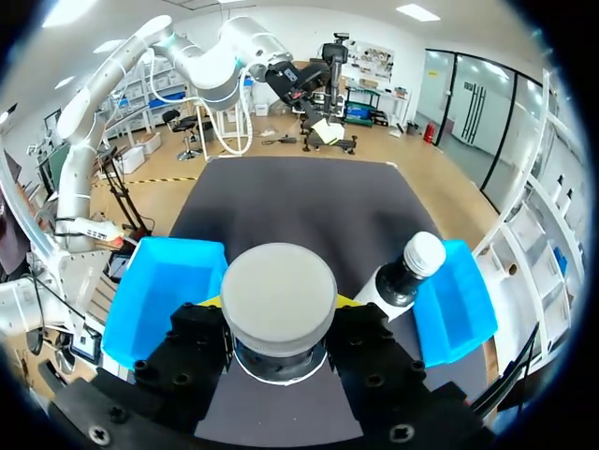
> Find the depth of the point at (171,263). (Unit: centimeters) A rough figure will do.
Roughly 32 centimeters
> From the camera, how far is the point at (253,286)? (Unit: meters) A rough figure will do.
Roughly 0.06 meters
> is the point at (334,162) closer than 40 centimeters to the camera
No
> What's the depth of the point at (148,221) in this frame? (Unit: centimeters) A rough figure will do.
Roughly 138 centimeters
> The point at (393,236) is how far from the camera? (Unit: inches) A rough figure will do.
Roughly 16 inches
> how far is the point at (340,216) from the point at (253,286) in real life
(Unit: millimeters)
Roughly 418 millimeters
